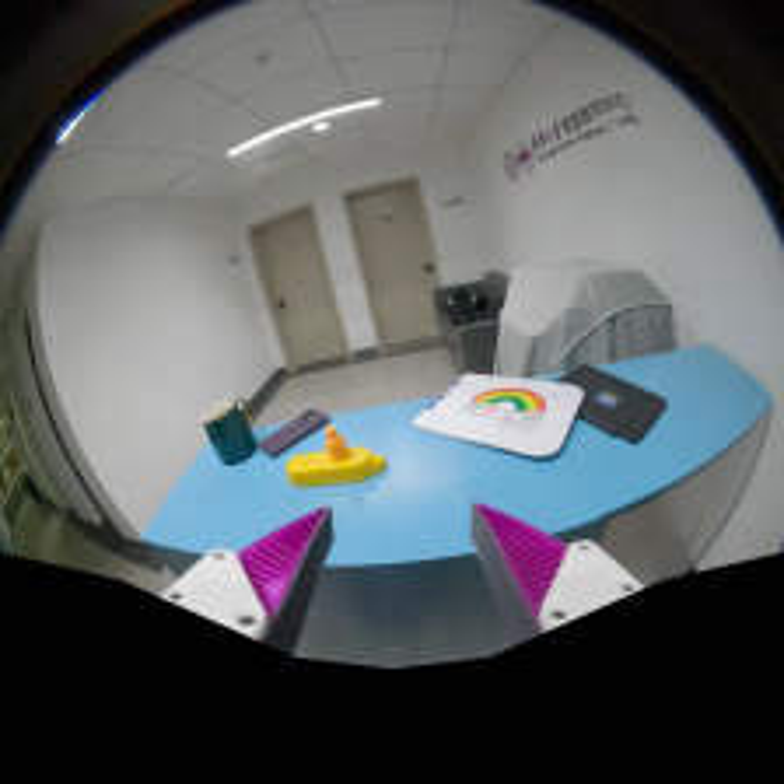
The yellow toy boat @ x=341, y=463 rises 55 mm from the table.
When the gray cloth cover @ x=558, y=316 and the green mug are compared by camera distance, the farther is the gray cloth cover.
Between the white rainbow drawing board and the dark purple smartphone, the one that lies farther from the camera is the dark purple smartphone.
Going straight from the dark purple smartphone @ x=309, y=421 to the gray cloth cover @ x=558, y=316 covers 749 mm.
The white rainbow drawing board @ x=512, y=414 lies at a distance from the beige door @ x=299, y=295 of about 3641 mm.
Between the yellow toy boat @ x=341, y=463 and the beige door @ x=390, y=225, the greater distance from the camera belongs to the beige door.
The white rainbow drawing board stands 21 mm high.
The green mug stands 111 mm high.
